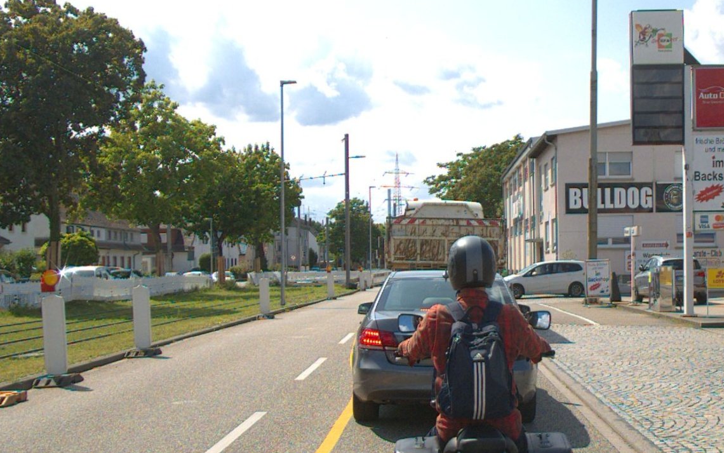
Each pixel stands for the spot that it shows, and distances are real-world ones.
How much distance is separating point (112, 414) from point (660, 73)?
59.3ft

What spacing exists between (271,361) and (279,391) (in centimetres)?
407

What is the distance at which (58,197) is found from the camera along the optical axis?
4354 centimetres

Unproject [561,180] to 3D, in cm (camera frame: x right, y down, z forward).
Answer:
(963, -212, 4912)

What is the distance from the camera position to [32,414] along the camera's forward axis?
1162 centimetres

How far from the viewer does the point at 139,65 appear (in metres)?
42.8

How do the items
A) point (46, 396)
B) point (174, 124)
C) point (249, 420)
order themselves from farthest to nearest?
point (174, 124) > point (46, 396) > point (249, 420)

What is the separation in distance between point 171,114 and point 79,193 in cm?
1222

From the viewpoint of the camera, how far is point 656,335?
20326 mm

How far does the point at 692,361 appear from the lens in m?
14.9

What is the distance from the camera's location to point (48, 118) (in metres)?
39.3

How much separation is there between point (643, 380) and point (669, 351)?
12.7ft

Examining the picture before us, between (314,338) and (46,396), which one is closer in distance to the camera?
(46,396)

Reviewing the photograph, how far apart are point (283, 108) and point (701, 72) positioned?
20.8 m

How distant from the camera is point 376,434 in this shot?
946 centimetres

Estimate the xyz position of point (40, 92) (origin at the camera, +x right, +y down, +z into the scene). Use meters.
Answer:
(-11.92, -4.75, 39.93)

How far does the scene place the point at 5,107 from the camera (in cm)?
4031

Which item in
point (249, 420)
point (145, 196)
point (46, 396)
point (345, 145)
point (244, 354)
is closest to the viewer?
point (249, 420)

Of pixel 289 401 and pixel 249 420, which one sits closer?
pixel 249 420

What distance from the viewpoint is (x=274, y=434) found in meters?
9.40

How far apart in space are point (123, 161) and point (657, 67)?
120 ft

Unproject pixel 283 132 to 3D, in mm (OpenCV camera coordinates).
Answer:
(-3140, -3615, 42286)

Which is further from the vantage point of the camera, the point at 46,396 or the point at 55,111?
the point at 55,111
